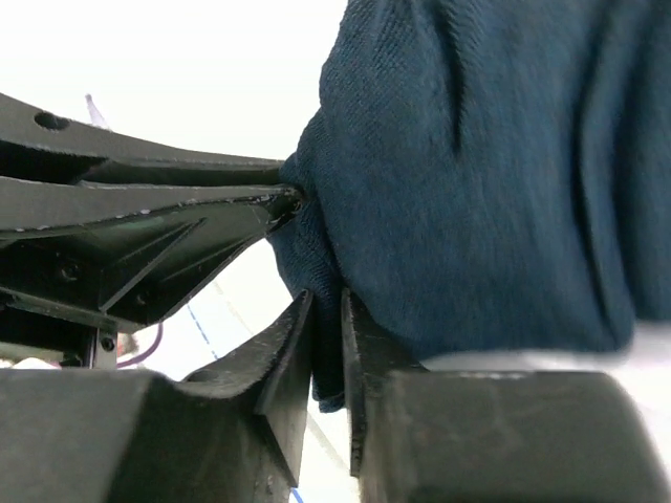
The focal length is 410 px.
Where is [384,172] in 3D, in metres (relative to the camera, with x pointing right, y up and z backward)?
(0.011, 0.021, -0.111)

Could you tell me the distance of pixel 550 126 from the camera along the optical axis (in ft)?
0.276

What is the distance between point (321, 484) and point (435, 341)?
156 mm

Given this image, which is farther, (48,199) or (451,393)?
(48,199)

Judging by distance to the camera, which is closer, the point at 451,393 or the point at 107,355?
the point at 451,393

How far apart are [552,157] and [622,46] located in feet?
0.073

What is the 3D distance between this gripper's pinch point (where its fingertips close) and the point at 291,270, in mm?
18

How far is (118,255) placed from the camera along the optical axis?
0.142 m

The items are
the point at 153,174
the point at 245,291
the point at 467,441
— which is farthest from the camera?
the point at 245,291

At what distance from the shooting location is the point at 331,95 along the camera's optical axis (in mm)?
111

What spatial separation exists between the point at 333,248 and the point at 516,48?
3.24 inches

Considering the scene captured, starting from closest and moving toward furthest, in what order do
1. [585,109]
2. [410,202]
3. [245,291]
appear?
[585,109] → [410,202] → [245,291]

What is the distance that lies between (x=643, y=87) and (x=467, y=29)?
0.112 ft

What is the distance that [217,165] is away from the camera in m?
0.141

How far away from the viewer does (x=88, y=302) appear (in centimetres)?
14.0

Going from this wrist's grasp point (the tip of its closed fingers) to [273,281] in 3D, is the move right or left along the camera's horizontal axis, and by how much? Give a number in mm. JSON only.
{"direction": "left", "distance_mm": 31}

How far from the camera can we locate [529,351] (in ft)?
0.332

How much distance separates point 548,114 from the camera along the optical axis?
0.273ft

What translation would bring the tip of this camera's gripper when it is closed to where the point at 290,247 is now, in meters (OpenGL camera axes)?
(-0.014, 0.019, -0.004)

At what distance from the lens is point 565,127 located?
83mm

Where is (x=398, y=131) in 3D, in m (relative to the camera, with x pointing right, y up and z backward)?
(0.014, 0.029, -0.102)

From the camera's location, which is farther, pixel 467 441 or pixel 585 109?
pixel 585 109

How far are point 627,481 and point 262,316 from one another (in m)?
0.219

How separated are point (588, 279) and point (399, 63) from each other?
6.4 cm

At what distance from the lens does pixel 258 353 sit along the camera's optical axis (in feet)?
0.291

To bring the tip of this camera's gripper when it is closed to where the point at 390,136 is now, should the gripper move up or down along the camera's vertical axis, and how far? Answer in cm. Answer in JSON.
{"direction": "up", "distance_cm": 4.7}

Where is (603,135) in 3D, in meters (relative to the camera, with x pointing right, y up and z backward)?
(0.051, 0.022, -0.080)
